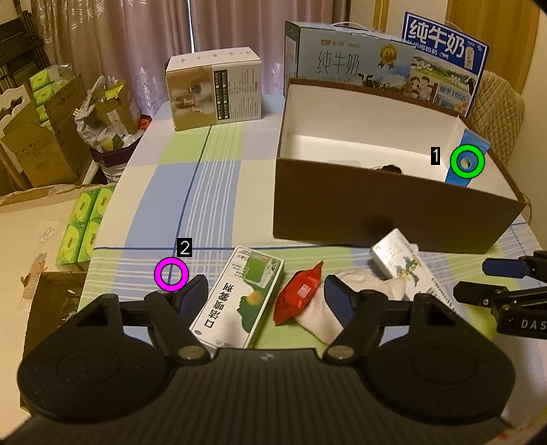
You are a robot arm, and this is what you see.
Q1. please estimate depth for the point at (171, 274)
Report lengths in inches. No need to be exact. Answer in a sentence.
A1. The distance between the lens and the point at (171, 274) is 11 in.

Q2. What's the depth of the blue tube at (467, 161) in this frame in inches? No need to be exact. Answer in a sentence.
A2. The estimated depth of the blue tube at (467, 161) from the camera is 11 in.

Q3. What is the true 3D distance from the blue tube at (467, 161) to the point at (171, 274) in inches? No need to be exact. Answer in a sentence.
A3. As the crow flies, the blue tube at (467, 161) to the point at (171, 274) is 17 in.

